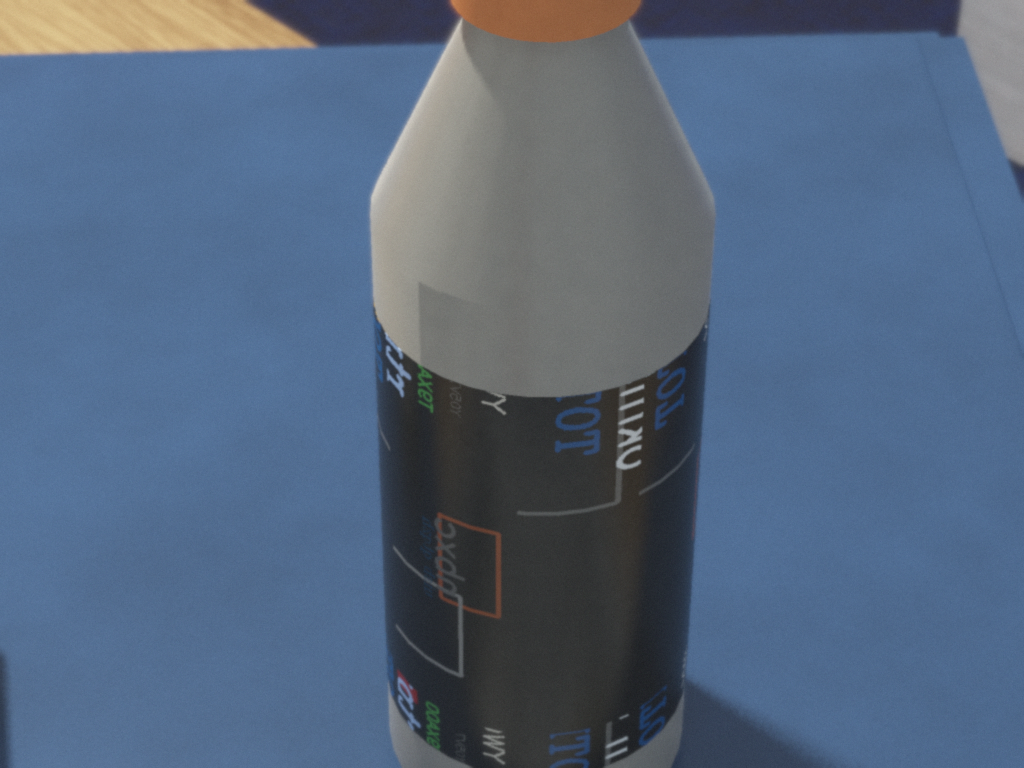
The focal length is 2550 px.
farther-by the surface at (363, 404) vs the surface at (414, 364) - 0.16 m
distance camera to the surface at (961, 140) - 0.65 m
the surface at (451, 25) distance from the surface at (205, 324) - 2.21 m
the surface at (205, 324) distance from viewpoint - 0.59 m
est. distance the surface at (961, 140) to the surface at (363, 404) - 0.18 m
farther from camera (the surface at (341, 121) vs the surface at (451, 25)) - The surface at (451, 25)
